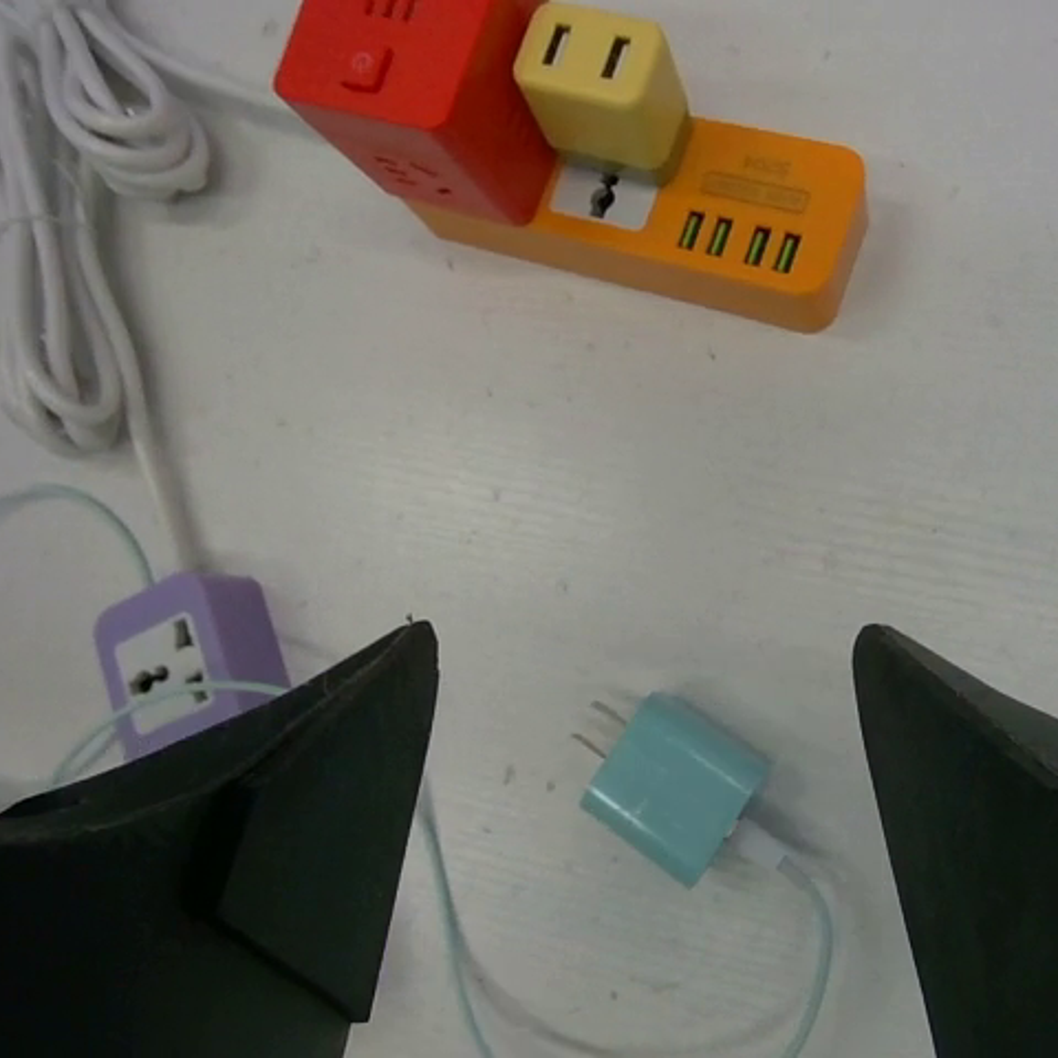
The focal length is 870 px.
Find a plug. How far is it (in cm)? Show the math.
Position in the image: (677, 785)
Edges: (633, 845), (717, 721)
Size in pixels = sqrt((717 - 633)^2 + (845 - 721)^2) = 150 px
True size ≈ 4.4 cm
Distance from the camera = focal length * true size / size in pixels = 870 * 4.4 / 150 = 25.5 cm
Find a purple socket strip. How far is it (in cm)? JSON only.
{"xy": [188, 657], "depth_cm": 29.3}
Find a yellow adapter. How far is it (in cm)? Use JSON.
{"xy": [598, 76], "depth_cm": 23.0}
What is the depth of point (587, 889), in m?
0.282
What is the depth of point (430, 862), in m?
0.296
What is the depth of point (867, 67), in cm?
29.1
